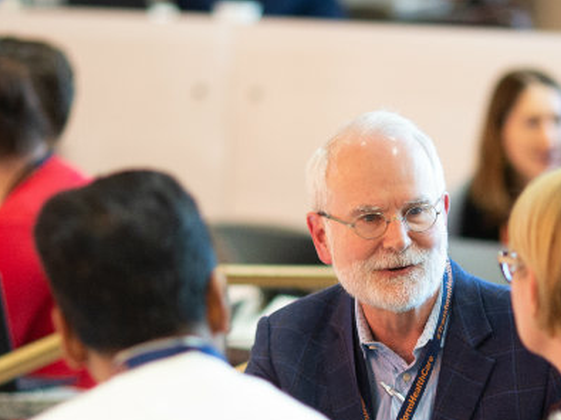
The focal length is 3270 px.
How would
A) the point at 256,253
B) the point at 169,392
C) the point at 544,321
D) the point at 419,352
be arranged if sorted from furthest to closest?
the point at 256,253 → the point at 419,352 → the point at 544,321 → the point at 169,392

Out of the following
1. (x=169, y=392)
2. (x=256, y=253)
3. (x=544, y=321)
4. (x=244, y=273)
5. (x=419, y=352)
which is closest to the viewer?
(x=169, y=392)

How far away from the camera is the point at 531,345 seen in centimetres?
382

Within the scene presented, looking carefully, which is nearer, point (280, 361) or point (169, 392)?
point (169, 392)

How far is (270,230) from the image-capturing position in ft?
28.9

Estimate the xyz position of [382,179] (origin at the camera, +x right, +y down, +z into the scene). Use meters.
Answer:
(0.15, -0.04, 4.73)

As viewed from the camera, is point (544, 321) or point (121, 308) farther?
point (544, 321)

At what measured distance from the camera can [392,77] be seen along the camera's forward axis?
1122cm

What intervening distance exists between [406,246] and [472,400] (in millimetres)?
273

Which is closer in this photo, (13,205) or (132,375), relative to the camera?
(132,375)

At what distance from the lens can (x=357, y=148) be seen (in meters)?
4.77

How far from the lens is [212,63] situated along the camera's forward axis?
11358 millimetres

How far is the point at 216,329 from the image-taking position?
3.07m

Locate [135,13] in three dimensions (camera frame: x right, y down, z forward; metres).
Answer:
(-0.51, -0.69, 11.49)

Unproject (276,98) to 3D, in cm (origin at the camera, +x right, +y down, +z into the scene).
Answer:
(-1, -39, 1136)

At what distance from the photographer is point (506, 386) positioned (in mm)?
4525

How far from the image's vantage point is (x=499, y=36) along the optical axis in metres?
11.1

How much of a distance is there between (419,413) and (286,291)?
4.22m

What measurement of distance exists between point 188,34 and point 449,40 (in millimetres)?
898

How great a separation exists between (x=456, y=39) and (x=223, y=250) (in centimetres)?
434

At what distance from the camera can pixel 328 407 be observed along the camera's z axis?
460cm

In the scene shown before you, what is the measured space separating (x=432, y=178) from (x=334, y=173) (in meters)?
0.14

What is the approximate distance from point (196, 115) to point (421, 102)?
0.81 m
